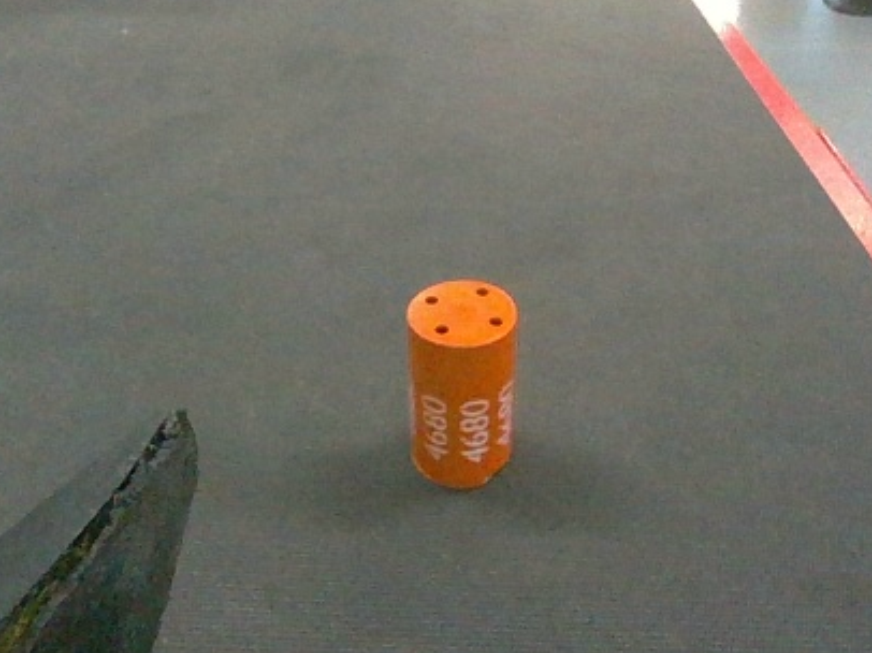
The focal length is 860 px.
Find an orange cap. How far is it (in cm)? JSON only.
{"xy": [462, 383], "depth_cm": 34.3}
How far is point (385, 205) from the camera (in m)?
0.603
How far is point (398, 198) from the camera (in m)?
0.613
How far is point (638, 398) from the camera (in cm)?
42.4
